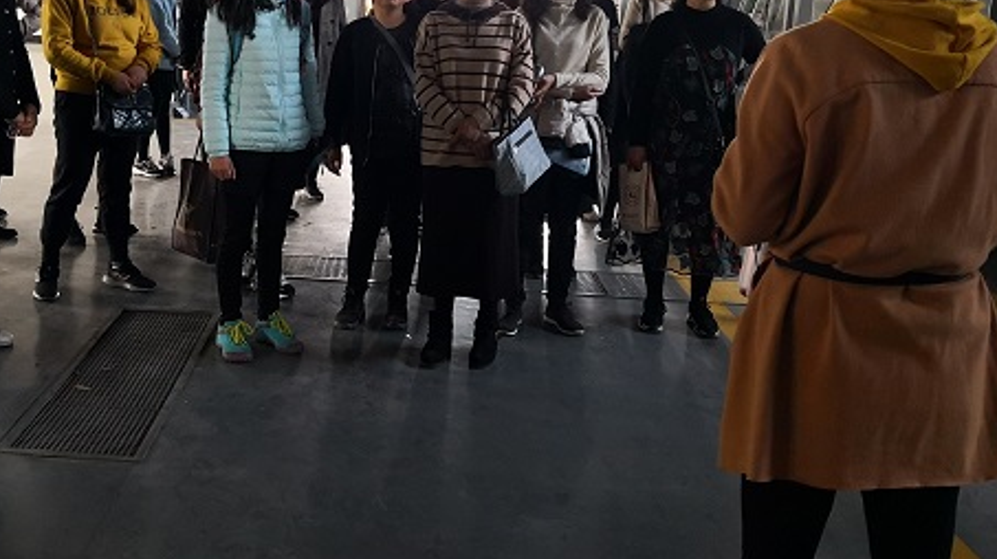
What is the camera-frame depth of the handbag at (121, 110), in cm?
445.0
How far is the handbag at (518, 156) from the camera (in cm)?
385.0
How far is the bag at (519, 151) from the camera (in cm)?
385.0
